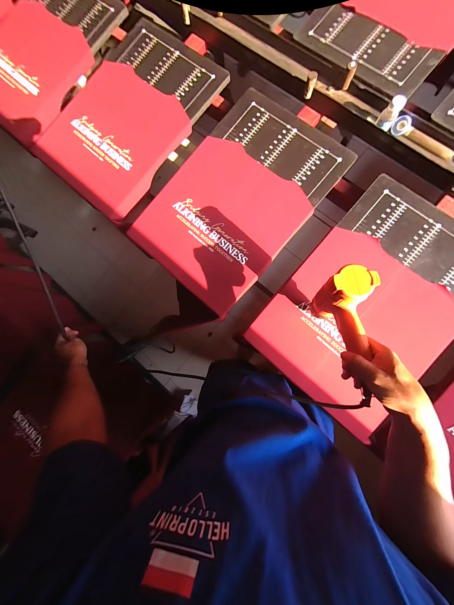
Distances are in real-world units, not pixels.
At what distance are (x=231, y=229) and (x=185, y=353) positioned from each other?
112.5cm

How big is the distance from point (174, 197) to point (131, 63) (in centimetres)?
53.3

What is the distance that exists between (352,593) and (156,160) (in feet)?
3.053

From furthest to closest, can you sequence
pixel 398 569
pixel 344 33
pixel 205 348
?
pixel 205 348, pixel 344 33, pixel 398 569

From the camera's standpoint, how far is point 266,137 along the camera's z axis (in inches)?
24.26

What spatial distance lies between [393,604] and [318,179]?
745 mm

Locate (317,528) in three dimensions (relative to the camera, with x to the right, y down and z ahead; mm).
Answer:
(94, 235, 212)

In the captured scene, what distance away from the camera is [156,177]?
0.694 metres

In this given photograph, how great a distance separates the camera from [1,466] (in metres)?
0.666

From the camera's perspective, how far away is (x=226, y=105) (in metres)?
0.717

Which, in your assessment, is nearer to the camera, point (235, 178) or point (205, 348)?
point (235, 178)

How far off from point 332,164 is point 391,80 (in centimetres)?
30.7

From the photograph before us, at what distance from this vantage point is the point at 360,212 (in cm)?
56.4

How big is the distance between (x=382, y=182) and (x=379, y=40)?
449 millimetres

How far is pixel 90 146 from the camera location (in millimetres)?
676

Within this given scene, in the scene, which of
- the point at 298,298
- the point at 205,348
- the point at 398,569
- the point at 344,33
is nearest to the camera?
the point at 398,569

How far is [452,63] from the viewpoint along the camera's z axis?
3.026 ft

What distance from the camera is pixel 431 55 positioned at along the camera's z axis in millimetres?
584

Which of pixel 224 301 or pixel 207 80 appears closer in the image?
pixel 224 301

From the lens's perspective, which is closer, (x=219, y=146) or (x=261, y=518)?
(x=261, y=518)

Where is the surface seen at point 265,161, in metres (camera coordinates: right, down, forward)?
(0.115, -0.423, 0.610)

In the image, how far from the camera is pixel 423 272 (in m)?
0.541

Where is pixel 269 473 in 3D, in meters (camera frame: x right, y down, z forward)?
(0.056, 0.223, 0.265)
